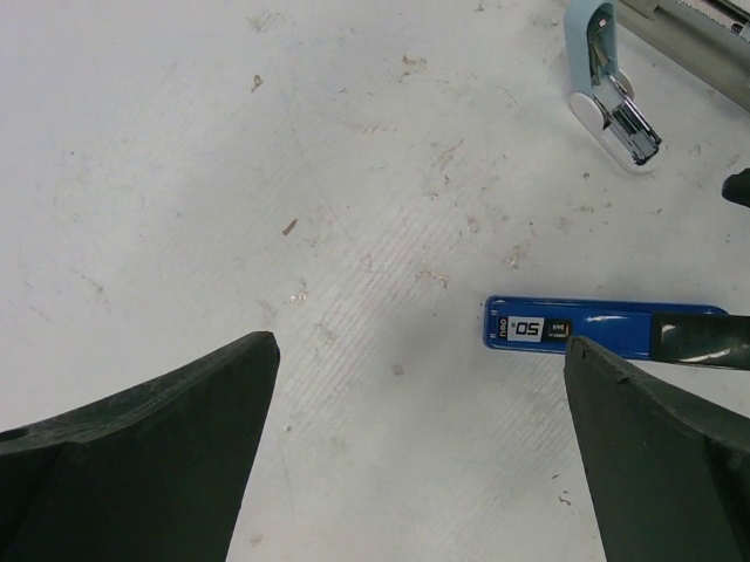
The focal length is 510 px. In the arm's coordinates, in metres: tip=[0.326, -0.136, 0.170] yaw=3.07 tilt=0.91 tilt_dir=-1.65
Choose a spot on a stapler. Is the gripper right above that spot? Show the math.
Stapler: at (602, 105)
Spot straight below the gripper: (428, 320)
Error right in the image ≈ 0.102 m
Error up in the image ≈ 0.128 m
Image right, in the arm's axes = (cos(yaw), sin(yaw)) = (cos(3.07), sin(3.07)) = (-0.997, 0.072)
Image up, in the arm's axes = (-sin(yaw), cos(yaw)) = (-0.072, -0.997)
Move = error right · image right + error up · image up = 0.102 · (-0.997, 0.072) + 0.128 · (-0.072, -0.997) = (-0.111, -0.120) m
New position = tip + move = (0.326, -0.136) + (-0.111, -0.120) = (0.215, -0.256) m
Length of the move = √((-0.111)² + (-0.120)²) = 0.163 m
Lined up (within 0.02 m)? 0.163 ≥ 0.02, so no
